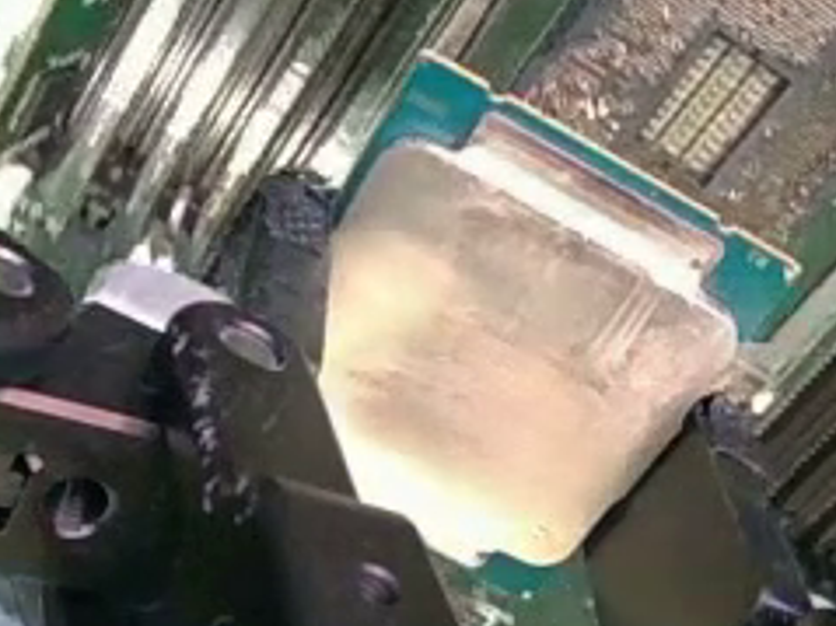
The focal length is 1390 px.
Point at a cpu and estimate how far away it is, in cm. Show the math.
Location: (526, 365)
Endpoints: (331, 235), (670, 438)
Apparent size = sqrt((670 - 331)^2 + (438 - 235)^2) = 395 px
Physical size ≈ 4.3 cm
Distance from the camera = focal length * physical size / apparent size = 1390 * 4.3 / 395 = 15.1 cm
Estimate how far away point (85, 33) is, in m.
0.179
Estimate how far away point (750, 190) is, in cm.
20.4
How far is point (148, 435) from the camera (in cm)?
11.0
